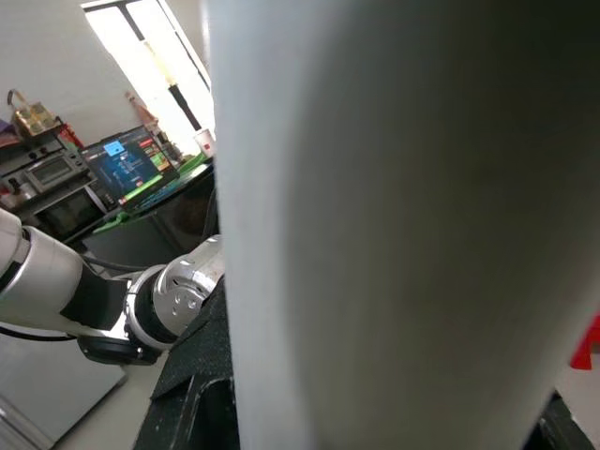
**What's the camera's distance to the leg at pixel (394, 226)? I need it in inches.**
The depth at the leg at pixel (394, 226) is 1.8 inches.

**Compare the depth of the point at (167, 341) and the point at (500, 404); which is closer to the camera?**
For the point at (167, 341) versus the point at (500, 404), closer to the camera is the point at (500, 404).

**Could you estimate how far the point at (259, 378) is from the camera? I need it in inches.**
The camera sees the point at (259, 378) at a depth of 2.4 inches.

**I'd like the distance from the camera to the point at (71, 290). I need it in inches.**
Looking through the camera, the point at (71, 290) is about 11.8 inches away.

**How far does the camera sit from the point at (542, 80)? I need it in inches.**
The camera is separated from the point at (542, 80) by 1.6 inches.

